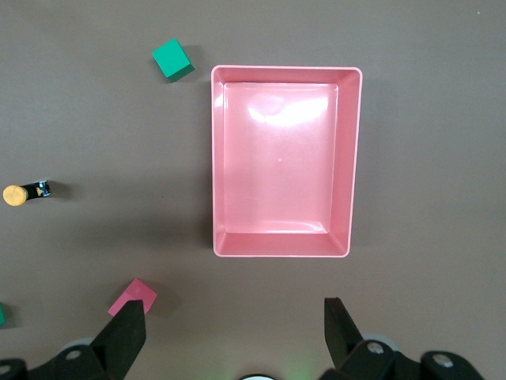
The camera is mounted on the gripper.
Query: Before approaching the pink tray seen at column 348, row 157, how far must I move horizontally and vertically to be lined up? Measure in centimeters. Roughly is fine. Reply in plain English.
Result: 18 cm to the right and 7 cm up should do it.
Query: What's the forward offset of the pink tray from the fingertips along the tool axis? Measure in centimeters. Roughly is fine. Reply in plain English.
Result: 39 cm or so.
